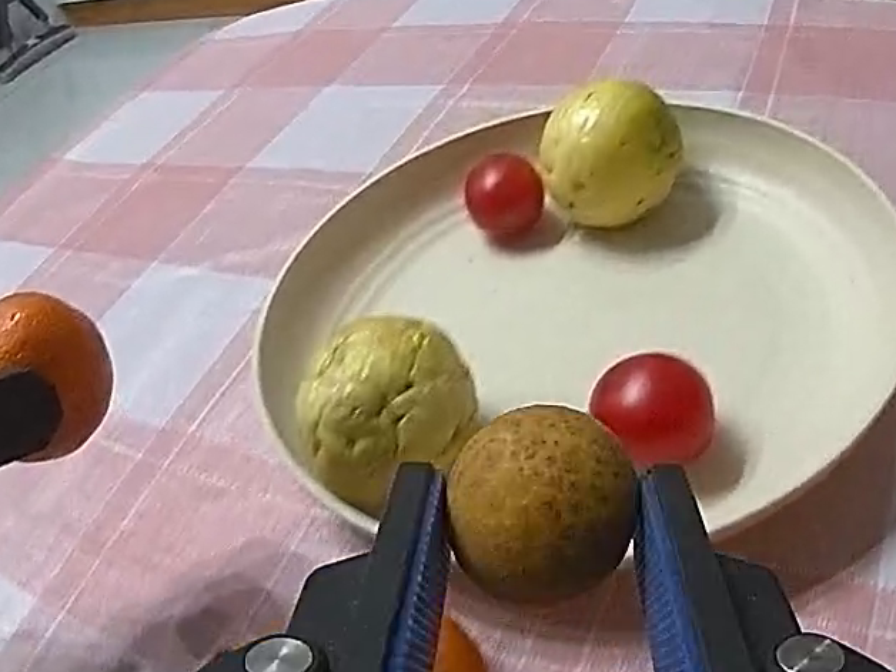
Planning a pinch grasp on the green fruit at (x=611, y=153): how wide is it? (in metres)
About 0.046 m.
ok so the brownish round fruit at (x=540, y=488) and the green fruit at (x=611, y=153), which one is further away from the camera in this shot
The green fruit.
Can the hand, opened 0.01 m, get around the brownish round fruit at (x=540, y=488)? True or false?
False.
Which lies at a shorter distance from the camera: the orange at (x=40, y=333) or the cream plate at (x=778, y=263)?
The orange.
